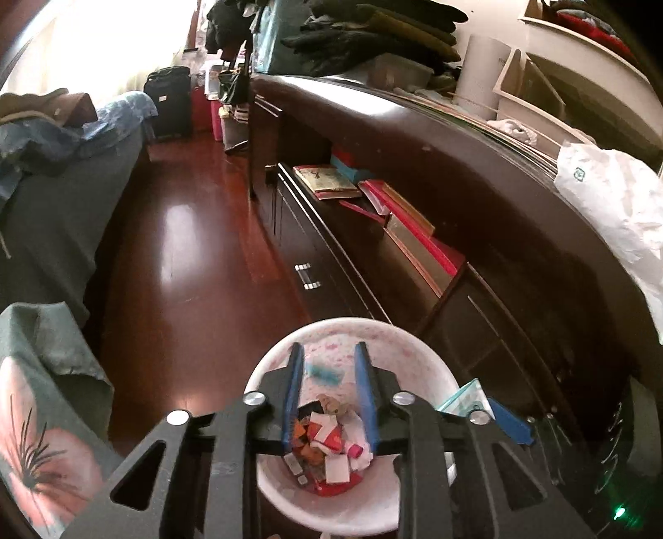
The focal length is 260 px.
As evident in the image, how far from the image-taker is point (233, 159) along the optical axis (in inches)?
60.93

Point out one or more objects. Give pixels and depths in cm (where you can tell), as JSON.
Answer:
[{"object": "teal lighter", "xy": [325, 372]}, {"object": "bed", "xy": [54, 174]}, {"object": "red-brown wooden floor", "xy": [191, 231], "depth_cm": 100.1}, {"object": "dark wooden cabinet", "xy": [435, 174], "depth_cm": 20.6}, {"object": "pink-speckled white trash bin", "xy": [422, 360], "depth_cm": 25.7}]

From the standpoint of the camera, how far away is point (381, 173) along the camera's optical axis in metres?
0.283

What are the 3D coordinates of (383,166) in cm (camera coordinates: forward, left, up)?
(27.6, -6.8, 14.2)

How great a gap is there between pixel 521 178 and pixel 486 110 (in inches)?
11.61

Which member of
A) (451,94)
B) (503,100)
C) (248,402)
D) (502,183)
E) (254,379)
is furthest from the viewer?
(451,94)

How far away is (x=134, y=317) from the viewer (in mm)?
684

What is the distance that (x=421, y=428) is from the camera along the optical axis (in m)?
0.064

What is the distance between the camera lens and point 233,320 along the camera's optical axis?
0.763 meters

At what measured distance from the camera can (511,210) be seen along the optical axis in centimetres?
14.6

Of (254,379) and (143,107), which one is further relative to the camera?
(143,107)

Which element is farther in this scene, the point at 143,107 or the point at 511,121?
the point at 143,107

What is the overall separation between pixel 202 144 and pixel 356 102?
2057 mm

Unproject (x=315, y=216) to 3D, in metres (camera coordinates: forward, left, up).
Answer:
(0.516, 0.024, 0.143)

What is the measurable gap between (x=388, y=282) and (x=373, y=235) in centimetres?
12.5

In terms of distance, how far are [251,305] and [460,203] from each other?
2.408ft

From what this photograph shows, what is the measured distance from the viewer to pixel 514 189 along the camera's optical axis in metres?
0.139

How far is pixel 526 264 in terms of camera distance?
147mm
